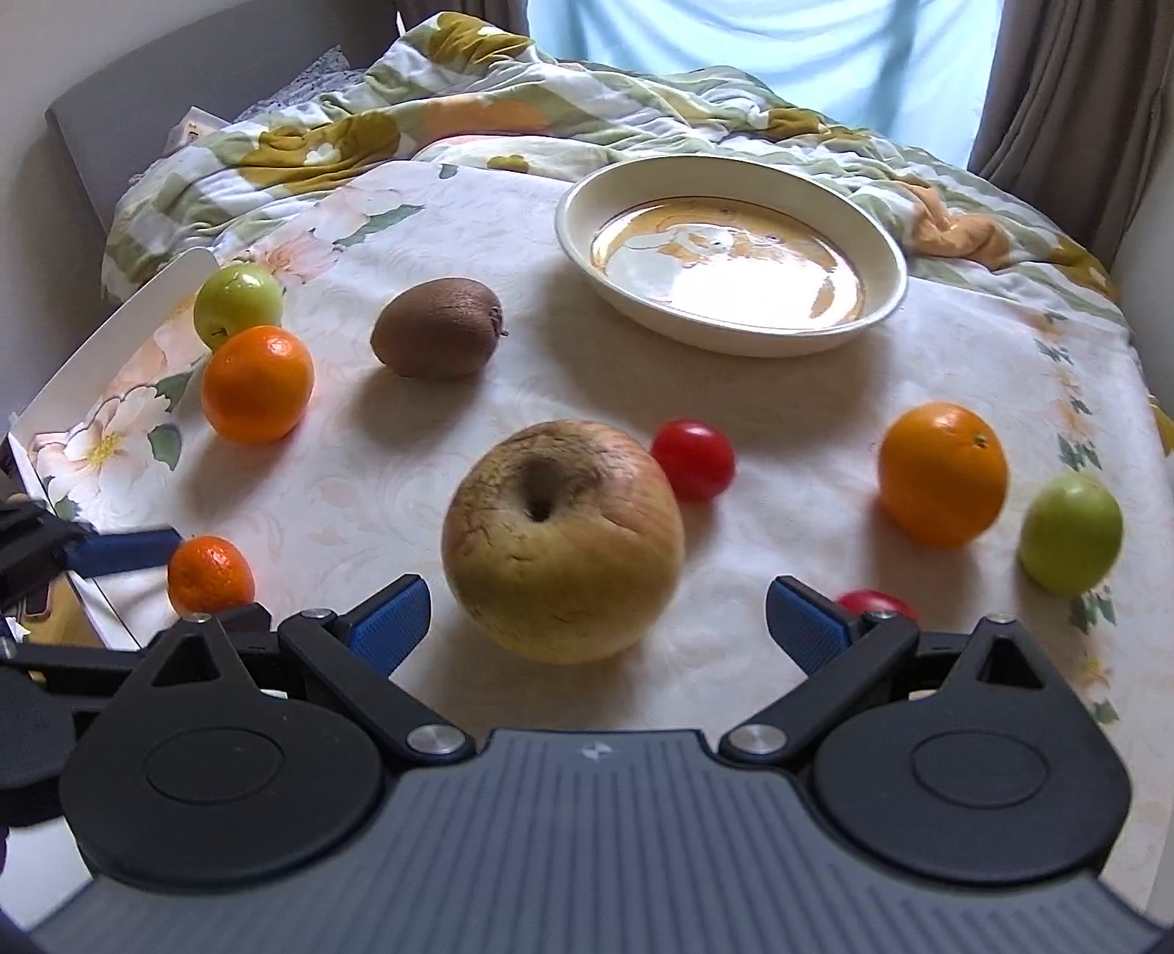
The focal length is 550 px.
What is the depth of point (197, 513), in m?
0.201
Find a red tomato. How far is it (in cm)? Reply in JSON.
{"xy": [695, 455], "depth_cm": 19.0}
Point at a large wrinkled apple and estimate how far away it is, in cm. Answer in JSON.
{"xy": [564, 534], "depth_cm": 13.2}
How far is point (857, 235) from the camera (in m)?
0.291
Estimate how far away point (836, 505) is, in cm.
20.3
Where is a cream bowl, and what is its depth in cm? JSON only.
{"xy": [621, 187], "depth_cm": 32.0}
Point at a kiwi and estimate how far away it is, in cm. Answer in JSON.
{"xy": [442, 329], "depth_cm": 22.1}
